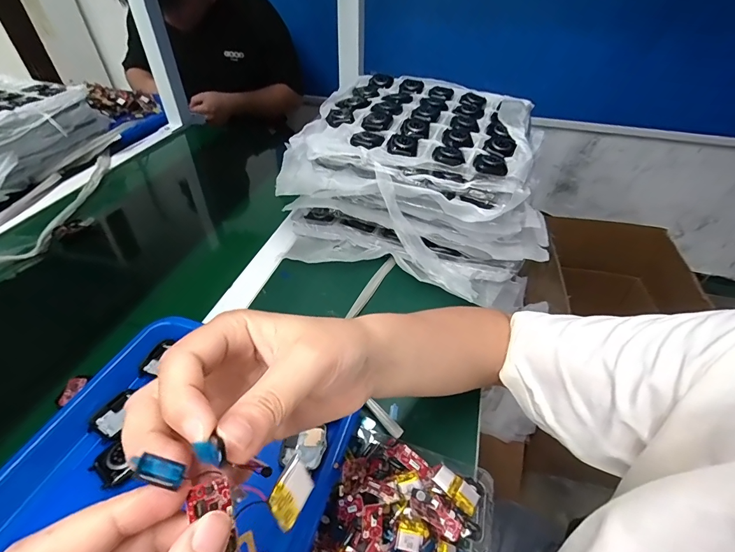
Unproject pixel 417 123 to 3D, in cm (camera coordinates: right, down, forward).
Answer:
(6.5, -19.8, 48.1)

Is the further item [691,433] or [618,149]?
[618,149]

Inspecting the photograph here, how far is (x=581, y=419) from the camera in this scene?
0.267m

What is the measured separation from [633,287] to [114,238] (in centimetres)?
196.4

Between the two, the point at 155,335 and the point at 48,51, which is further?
the point at 48,51

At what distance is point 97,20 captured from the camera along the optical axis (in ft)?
4.464

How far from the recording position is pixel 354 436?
1.123 feet

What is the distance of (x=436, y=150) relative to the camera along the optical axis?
1.460 ft

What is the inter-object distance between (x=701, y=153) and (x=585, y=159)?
0.240 metres

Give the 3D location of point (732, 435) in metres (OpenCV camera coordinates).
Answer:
(0.178, 0.077, 0.181)

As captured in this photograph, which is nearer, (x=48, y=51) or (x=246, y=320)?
(x=246, y=320)

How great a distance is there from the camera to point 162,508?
11.8 cm

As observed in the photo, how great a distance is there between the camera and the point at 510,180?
1.358 feet

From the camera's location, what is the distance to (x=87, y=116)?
72.3 cm

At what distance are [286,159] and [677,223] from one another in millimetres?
1249

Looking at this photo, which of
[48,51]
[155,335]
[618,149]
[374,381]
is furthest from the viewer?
[48,51]

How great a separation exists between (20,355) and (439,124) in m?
0.987

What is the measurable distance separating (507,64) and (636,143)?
385mm

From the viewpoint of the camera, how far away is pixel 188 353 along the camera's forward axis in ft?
0.485

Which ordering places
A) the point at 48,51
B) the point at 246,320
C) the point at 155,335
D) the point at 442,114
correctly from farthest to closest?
the point at 48,51
the point at 442,114
the point at 155,335
the point at 246,320

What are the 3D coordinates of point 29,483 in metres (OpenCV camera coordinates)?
(-0.277, 0.170, 0.304)

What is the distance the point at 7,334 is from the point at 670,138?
154.9cm

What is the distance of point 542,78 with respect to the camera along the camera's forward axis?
832 millimetres
